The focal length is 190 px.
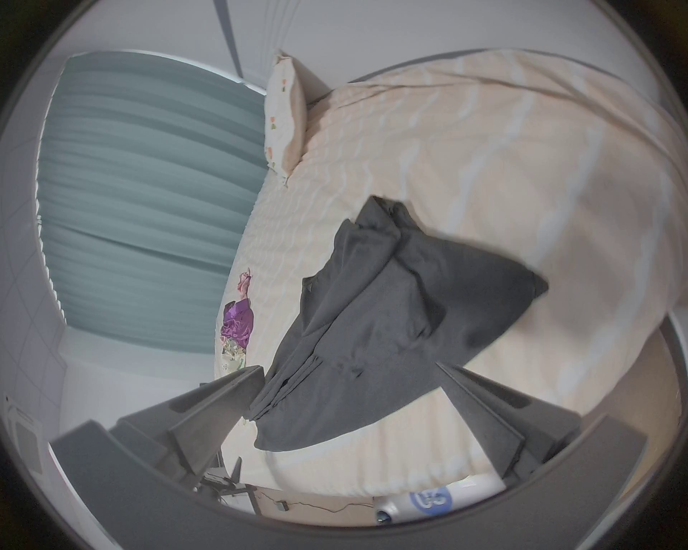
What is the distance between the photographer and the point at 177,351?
2008 millimetres

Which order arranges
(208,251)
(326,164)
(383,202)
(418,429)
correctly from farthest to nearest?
(208,251) → (326,164) → (383,202) → (418,429)

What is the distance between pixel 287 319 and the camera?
366 mm

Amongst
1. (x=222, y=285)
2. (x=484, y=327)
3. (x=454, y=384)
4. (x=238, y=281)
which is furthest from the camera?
(x=222, y=285)

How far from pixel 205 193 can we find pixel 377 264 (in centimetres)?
170.7

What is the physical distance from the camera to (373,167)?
241 millimetres

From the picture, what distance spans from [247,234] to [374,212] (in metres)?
1.062

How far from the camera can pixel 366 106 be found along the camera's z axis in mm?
330

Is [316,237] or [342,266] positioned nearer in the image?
[342,266]

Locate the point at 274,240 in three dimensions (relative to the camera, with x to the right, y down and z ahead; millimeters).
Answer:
(-206, -105, 539)

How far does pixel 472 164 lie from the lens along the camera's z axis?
0.124 meters

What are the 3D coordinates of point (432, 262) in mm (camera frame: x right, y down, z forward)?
(75, -10, 145)

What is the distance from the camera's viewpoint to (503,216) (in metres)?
0.108

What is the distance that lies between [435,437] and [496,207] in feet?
0.637

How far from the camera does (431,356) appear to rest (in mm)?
128

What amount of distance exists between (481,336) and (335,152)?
42.4cm

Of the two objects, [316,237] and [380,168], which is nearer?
[380,168]

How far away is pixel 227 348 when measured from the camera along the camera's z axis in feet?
1.878

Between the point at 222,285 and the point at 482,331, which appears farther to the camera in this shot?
the point at 222,285

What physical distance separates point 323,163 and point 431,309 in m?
0.411

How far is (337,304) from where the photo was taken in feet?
0.693

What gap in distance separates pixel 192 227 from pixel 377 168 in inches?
70.08

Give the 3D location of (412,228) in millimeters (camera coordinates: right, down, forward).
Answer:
(69, -46, 175)
